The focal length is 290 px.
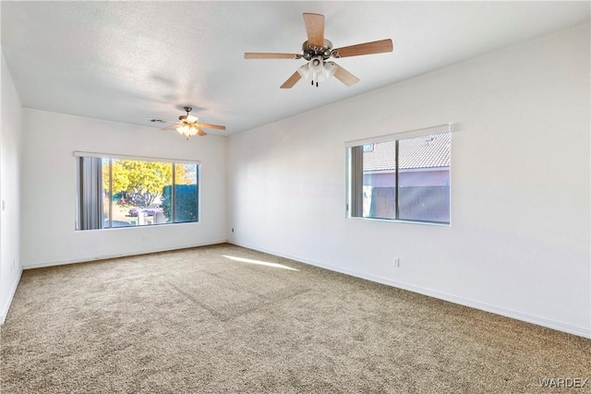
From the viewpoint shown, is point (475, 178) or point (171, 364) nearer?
point (171, 364)

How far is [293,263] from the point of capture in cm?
516

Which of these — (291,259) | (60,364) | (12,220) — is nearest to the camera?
(60,364)

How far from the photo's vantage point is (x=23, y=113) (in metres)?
4.71

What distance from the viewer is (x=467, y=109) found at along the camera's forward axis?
3.21 metres

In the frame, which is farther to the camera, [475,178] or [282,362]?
[475,178]

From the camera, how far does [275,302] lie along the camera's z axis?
335cm

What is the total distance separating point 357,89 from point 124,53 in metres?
2.79

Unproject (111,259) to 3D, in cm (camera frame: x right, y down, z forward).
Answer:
(-344, 117, 549)

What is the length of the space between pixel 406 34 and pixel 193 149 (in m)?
5.29

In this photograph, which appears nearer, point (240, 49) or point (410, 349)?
point (410, 349)

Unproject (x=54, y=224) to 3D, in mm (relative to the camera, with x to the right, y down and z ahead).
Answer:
(-4152, 476, 5051)

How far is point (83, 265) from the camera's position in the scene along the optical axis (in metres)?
5.07

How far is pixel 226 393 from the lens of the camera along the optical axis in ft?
6.05

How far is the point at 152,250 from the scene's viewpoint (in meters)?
6.14

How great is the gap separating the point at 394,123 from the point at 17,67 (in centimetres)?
445

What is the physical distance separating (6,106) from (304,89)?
3401 mm

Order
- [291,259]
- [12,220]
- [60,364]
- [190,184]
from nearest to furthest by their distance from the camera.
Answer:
[60,364] < [12,220] < [291,259] < [190,184]

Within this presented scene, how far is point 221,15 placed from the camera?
232 centimetres

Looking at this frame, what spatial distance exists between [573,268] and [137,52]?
4.49 metres

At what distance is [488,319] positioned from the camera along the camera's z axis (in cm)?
287

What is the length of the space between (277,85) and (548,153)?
3.00m

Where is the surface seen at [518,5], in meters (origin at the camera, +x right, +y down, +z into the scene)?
(1.70, -1.46, 2.24)
